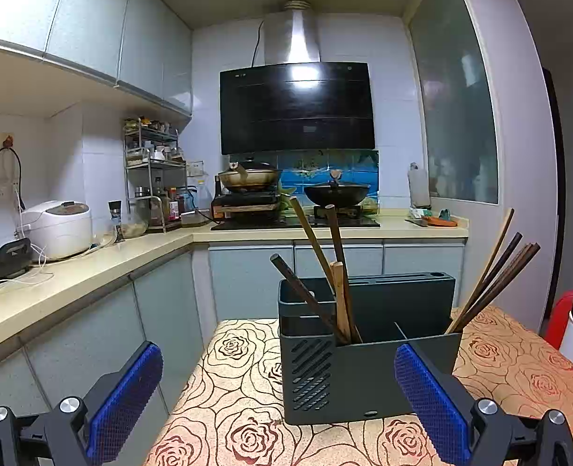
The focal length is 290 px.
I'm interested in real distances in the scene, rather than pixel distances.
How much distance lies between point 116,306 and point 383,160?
151.7 centimetres

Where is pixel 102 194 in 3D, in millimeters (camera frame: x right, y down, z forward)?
(-815, -194, 1103)

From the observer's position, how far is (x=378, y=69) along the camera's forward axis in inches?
59.61

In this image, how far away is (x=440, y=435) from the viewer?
0.199ft

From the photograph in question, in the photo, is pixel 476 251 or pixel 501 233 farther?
pixel 476 251

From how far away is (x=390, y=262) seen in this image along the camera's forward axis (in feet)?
3.71

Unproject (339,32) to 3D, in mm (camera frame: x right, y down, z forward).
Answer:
(342, -1273, 1495)

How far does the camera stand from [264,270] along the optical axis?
119.1 centimetres

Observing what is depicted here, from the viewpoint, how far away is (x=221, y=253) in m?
1.20

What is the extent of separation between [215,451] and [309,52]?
1.79m

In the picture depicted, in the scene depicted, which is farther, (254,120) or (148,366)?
(254,120)

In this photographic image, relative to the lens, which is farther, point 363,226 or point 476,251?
point 363,226

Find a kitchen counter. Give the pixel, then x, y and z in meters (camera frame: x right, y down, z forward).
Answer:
(42, 282), at (-0.631, 0.108, 0.547)

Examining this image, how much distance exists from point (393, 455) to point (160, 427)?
2.968 ft

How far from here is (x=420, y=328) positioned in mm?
311

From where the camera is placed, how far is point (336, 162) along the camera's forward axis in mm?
1631

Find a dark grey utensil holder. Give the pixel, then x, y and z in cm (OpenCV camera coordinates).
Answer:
(353,376), at (7.2, 15.1, 27.6)

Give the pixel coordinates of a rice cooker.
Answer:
(59, 228)

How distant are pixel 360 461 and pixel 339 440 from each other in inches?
1.56

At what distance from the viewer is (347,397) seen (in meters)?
0.28
